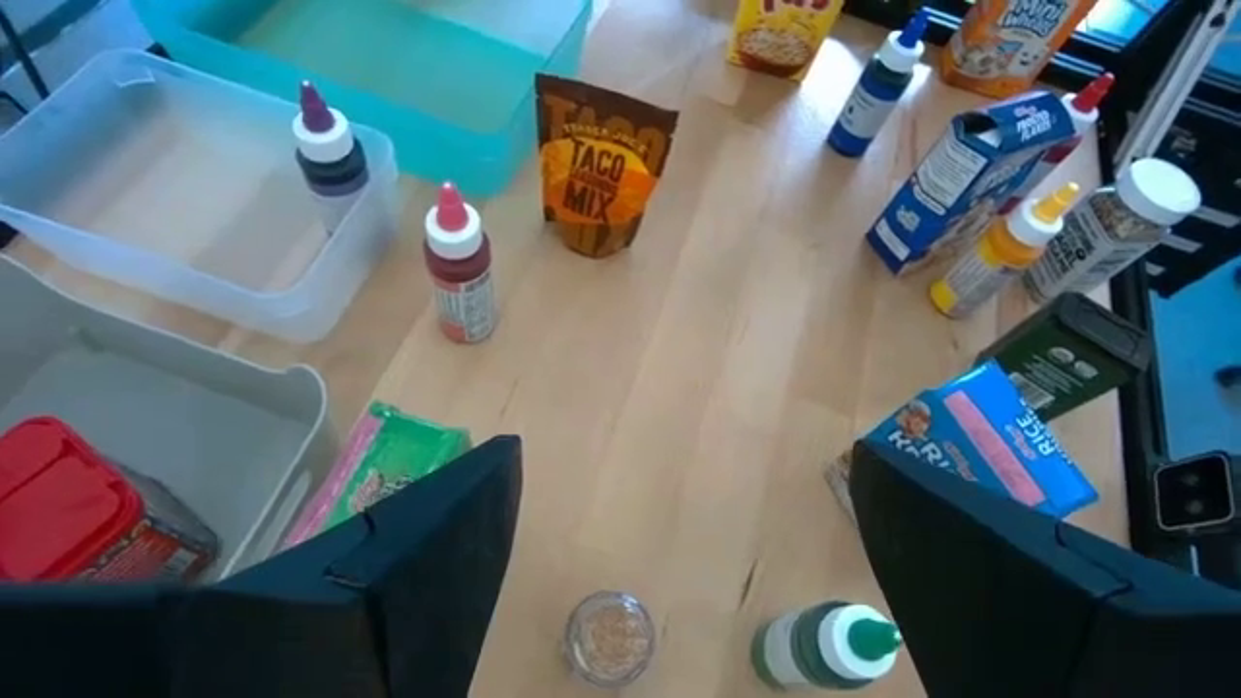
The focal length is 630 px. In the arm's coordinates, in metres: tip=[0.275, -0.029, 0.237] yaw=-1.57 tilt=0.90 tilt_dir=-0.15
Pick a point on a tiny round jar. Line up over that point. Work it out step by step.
Tiny round jar: at (611, 631)
Spot straight below the gripper: (568, 623)
Error right in the image: about 0.018 m
Error up in the image: about -0.004 m
Image right, in the arm's axes = (cos(yaw), sin(yaw)) = (cos(-1.57), sin(-1.57)) = (0.001, -1.000)
Image up, in the arm's axes = (-sin(yaw), cos(yaw)) = (1.000, 0.001)
Move = error right * image right + error up * image up = 0.018 * (0.001, -1.000) + (-0.004) * (1.000, 0.001) = (-0.004, -0.018) m
Target = tip + move = (0.275, -0.029) + (-0.004, -0.018) = (0.271, -0.047) m
Length of the move = sqrt((-0.004)^2 + (-0.018)^2) = 0.018 m
Lined up before the move (within 0.02 m)? 0.018 < 0.02, so yes
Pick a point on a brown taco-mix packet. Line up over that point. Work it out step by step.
Brown taco-mix packet: at (604, 163)
Spot straight below the gripper: (568, 623)
Error right in the image: about 0.004 m
Error up in the image: about 0.247 m
Image right, in the arm's axes = (cos(yaw), sin(yaw)) = (cos(-1.57), sin(-1.57)) = (0.001, -1.000)
Image up, in the arm's axes = (-sin(yaw), cos(yaw)) = (1.000, 0.001)
Move = error right * image right + error up * image up = 0.004 * (0.001, -1.000) + 0.247 * (1.000, 0.001) = (0.247, -0.004) m
Target = tip + move = (0.275, -0.029) + (0.247, -0.004) = (0.522, -0.033) m
Length of the move = sqrt(0.247^2 + (-0.004)^2) = 0.247 m
Lined up before the move (within 0.02 m)? 0.247 >= 0.02, so no
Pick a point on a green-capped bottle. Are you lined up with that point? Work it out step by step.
Green-capped bottle: at (825, 650)
Spot straight below the gripper: (568, 623)
Error right in the image: about 0.101 m
Error up in the image: about -0.013 m
Image right, in the arm's axes = (cos(yaw), sin(yaw)) = (cos(-1.57), sin(-1.57)) = (0.001, -1.000)
Image up, in the arm's axes = (-sin(yaw), cos(yaw)) = (1.000, 0.001)
Move = error right * image right + error up * image up = 0.101 * (0.001, -1.000) + (-0.013) * (1.000, 0.001) = (-0.013, -0.101) m
Target = tip + move = (0.275, -0.029) + (-0.013, -0.101) = (0.262, -0.130) m
Length of the move = sqrt((-0.013)^2 + (-0.101)^2) = 0.102 m
Lined up (within 0.02 m)? 0.102 >= 0.02, so no
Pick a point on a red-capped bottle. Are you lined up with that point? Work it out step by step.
Red-capped bottle: at (456, 274)
Spot straight below the gripper: (568, 623)
Error right in the image: about -0.070 m
Error up in the image: about 0.163 m
Image right, in the arm's axes = (cos(yaw), sin(yaw)) = (cos(-1.57), sin(-1.57)) = (0.001, -1.000)
Image up, in the arm's axes = (-sin(yaw), cos(yaw)) = (1.000, 0.001)
Move = error right * image right + error up * image up = -0.070 * (0.001, -1.000) + 0.163 * (1.000, 0.001) = (0.163, 0.070) m
Target = tip + move = (0.275, -0.029) + (0.163, 0.070) = (0.438, 0.041) m
Length of the move = sqrt(0.163^2 + 0.070^2) = 0.177 m
Lined up (within 0.02 m)? 0.177 >= 0.02, so no
